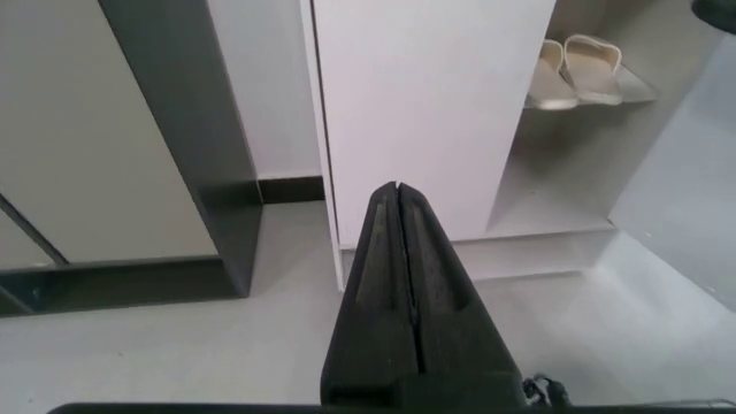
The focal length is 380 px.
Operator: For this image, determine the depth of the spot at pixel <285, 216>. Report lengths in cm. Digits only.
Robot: 86.9
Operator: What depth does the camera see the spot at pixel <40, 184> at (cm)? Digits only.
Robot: 48.9
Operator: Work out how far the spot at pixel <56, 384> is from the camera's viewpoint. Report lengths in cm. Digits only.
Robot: 63.3
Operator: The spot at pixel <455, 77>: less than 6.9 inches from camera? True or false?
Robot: false
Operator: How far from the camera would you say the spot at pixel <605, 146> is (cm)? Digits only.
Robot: 67.1
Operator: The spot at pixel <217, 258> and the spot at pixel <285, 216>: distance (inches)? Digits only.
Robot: 10.3
